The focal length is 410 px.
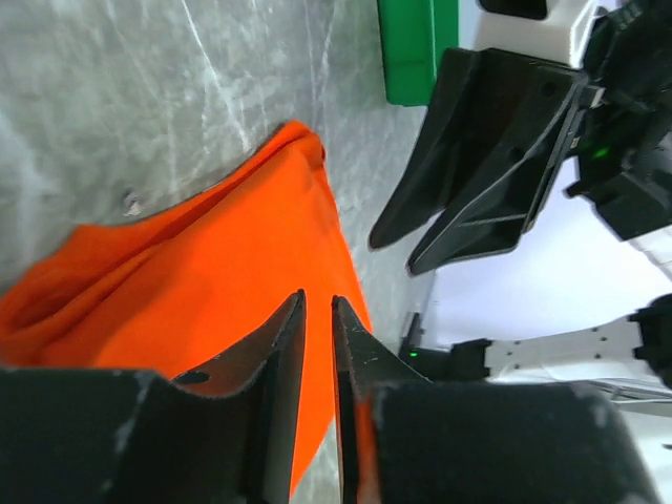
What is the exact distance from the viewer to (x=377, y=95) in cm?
47.9

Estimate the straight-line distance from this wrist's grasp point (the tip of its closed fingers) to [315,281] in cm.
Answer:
14.7

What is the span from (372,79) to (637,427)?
1.113m

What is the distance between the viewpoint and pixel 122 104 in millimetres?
170

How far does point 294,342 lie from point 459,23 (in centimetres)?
68.7

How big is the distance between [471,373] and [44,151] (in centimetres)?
58.8

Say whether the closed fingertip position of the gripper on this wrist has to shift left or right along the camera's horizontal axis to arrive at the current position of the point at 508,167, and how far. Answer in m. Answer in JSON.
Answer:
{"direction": "right", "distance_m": 0.092}

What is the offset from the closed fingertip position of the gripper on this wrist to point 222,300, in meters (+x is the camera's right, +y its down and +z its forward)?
(-0.050, 0.005, 0.056)

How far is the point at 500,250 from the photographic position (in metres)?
0.241

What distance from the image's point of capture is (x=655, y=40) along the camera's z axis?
226 millimetres

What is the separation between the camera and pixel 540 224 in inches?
30.51

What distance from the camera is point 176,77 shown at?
0.645 ft

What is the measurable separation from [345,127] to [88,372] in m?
0.387

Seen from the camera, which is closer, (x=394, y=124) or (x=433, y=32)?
(x=433, y=32)

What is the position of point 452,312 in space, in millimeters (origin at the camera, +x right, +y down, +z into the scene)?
(276, 136, 966)

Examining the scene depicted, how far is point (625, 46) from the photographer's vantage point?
0.237 meters

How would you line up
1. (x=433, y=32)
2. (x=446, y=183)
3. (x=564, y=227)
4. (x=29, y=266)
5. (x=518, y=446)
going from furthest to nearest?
(x=564, y=227)
(x=433, y=32)
(x=446, y=183)
(x=29, y=266)
(x=518, y=446)

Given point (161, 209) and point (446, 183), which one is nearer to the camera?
point (161, 209)

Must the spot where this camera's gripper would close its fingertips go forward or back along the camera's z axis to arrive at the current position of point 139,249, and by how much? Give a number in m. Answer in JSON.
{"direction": "forward", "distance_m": 0.025}

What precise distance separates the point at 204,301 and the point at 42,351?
0.069 meters

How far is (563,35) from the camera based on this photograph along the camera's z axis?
0.656 ft

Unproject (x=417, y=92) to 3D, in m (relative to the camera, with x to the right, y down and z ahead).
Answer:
(0.100, -0.194, 0.492)

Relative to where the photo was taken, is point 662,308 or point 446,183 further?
point 662,308

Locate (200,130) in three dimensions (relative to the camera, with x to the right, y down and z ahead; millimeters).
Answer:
(-70, -65, 214)

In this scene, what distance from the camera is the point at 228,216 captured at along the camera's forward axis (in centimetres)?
21.2

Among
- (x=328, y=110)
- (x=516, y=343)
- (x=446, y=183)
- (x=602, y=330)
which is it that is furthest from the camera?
(x=516, y=343)

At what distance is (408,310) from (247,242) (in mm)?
522
